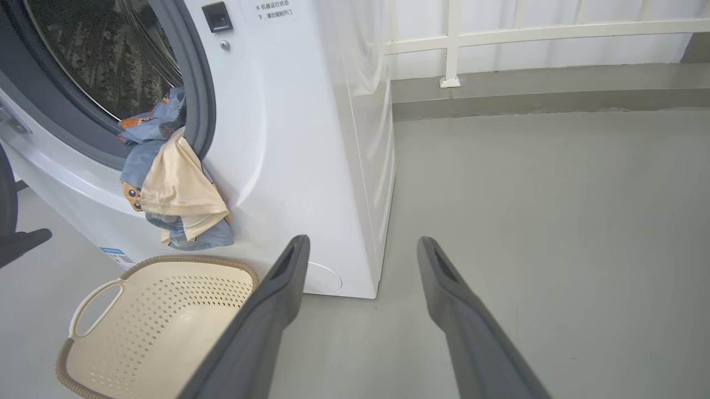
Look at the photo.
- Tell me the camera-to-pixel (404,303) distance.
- I'd say 18.7 inches.
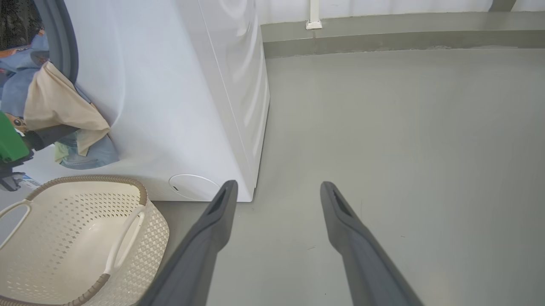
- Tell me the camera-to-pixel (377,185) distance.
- I'd say 17.6 inches.
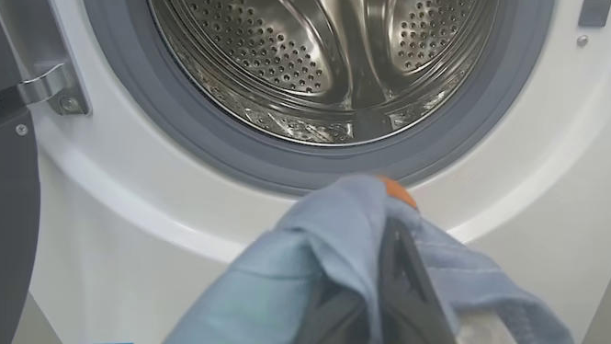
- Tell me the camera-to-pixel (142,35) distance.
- I'd say 13.2 inches.
